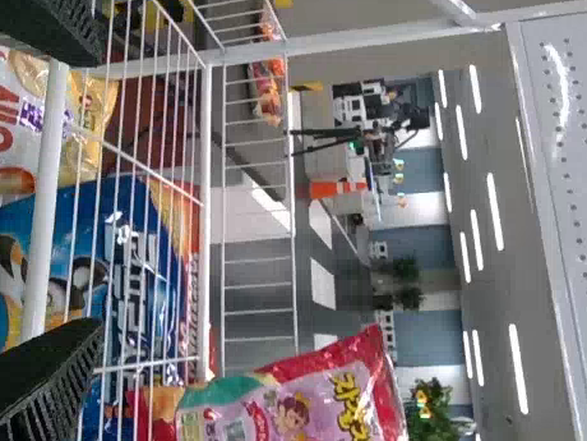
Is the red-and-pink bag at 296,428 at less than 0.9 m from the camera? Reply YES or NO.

YES

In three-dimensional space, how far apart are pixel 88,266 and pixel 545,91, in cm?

roughly 48.2 cm

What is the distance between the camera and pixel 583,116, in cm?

48.1 cm.

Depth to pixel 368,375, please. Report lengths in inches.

The camera is 18.8 in from pixel 368,375.

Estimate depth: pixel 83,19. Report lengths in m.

Somewhere near 0.143 m.

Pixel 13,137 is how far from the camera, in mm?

Estimated at 514 mm.

